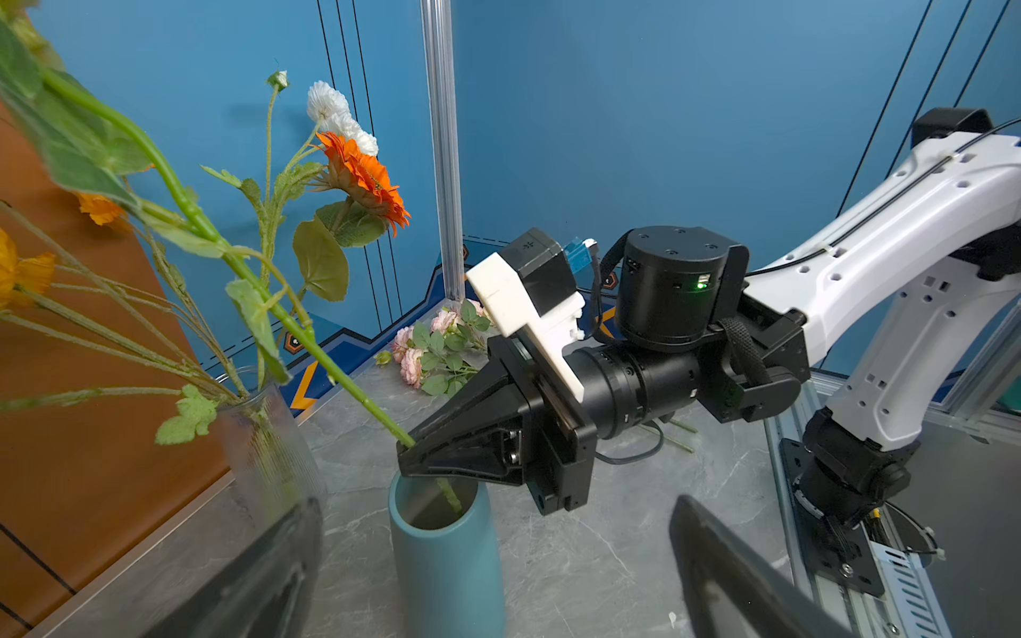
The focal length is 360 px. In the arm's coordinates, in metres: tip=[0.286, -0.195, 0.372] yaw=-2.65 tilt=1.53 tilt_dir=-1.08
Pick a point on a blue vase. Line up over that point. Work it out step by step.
Blue vase: at (447, 552)
Going straight down, the gripper lands: below the image
Offset right in the image: about -0.035 m
Offset up in the image: about 0.085 m
Image right, in the arm's axes = (cos(yaw), sin(yaw)) = (cos(-2.65), sin(-2.65)) = (-0.882, -0.472)
Image up, in the arm's axes = (-sin(yaw), cos(yaw)) = (0.472, -0.882)
Move = offset right * image right + offset up * image up = -0.035 * (-0.882, -0.472) + 0.085 * (0.472, -0.882) = (0.071, -0.058) m
Target = tip + move = (0.286, -0.195) + (0.071, -0.058) = (0.357, -0.253) m
Distance to move = sqrt(0.071^2 + (-0.058)^2) = 0.092 m
Lined up to begin with (within 0.02 m)? 0.092 >= 0.02, so no
